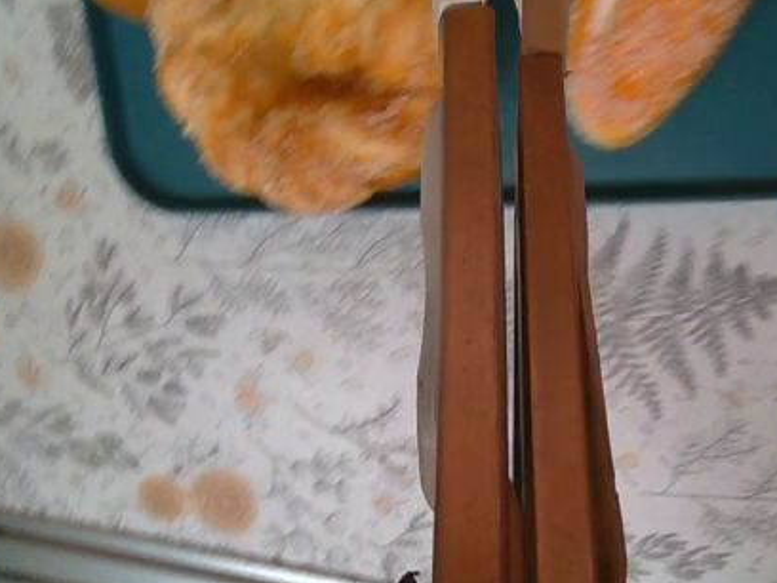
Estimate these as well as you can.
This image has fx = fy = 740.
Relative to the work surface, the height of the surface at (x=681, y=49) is 5.7 cm.
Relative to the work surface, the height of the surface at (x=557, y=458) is 27.5 cm.
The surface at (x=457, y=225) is 26.1 cm above the work surface.
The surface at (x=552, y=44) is 23.9 cm above the work surface.
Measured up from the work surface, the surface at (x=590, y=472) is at 27.4 cm.
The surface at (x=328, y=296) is 0.0 cm above the work surface.
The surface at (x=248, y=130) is 8.2 cm above the work surface.
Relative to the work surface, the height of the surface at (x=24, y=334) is 0.0 cm.
